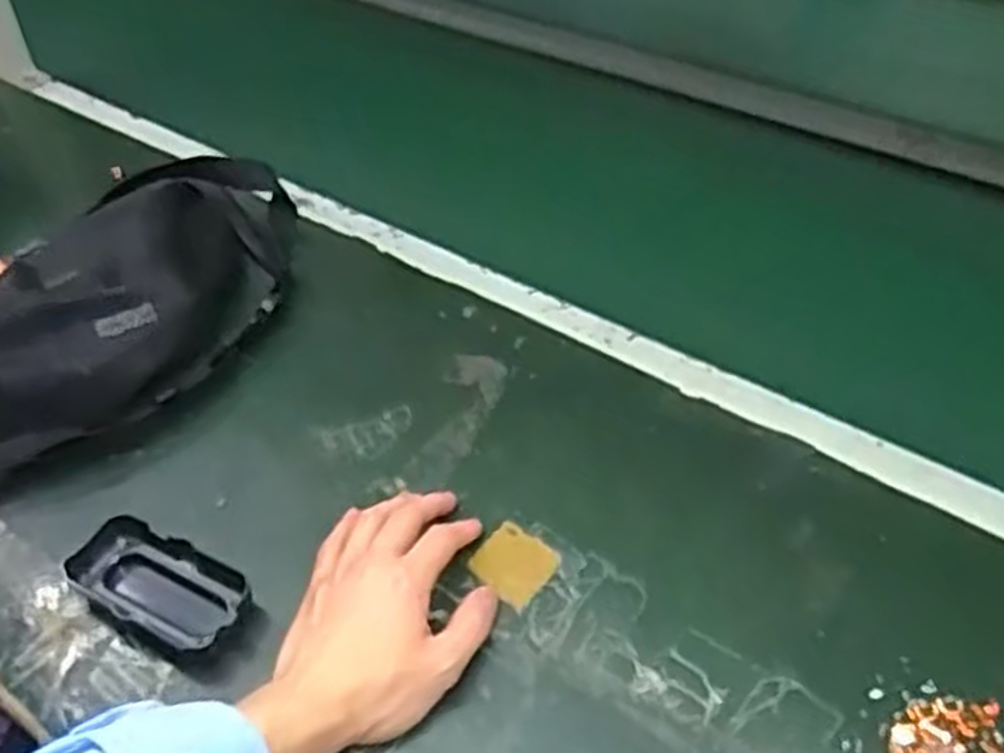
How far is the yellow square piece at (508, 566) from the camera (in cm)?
58.4
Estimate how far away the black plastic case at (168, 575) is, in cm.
56.9
